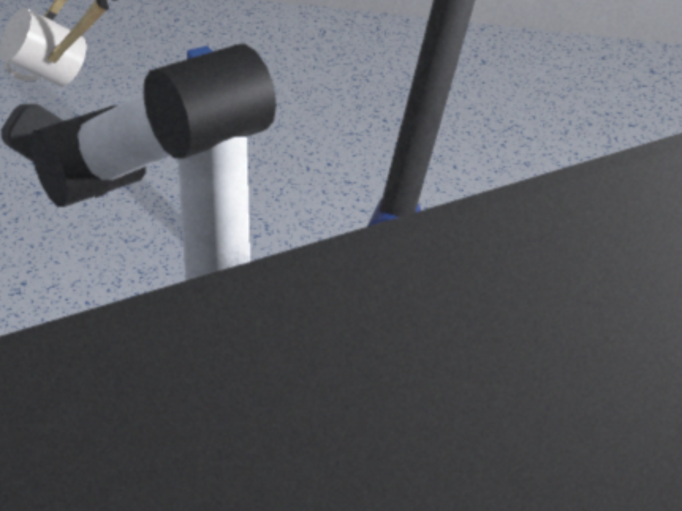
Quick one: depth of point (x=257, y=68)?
Around 1.10 m.
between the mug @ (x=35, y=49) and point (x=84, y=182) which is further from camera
Looks like the mug @ (x=35, y=49).
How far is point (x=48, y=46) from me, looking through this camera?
About 1.72 m from the camera.
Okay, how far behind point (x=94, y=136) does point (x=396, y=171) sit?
I'd say 0.49 m.
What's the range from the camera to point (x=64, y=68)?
Estimated at 1.75 m.
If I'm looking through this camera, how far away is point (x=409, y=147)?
1.66 m or so.
